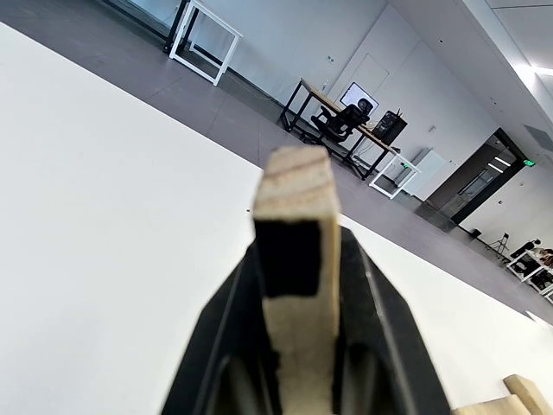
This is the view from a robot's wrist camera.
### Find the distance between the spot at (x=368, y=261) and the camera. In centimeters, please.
From where the picture was taken, the spot at (x=368, y=261) is about 6.8cm away.

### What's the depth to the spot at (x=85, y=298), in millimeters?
From the lens, the spot at (x=85, y=298) is about 164mm away.

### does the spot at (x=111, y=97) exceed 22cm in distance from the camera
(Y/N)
Y

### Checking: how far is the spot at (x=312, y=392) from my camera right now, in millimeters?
Looking through the camera, the spot at (x=312, y=392) is about 65mm away.

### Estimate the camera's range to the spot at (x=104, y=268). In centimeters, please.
The spot at (x=104, y=268) sits 18.6cm from the camera.

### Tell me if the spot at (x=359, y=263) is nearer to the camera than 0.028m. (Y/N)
N

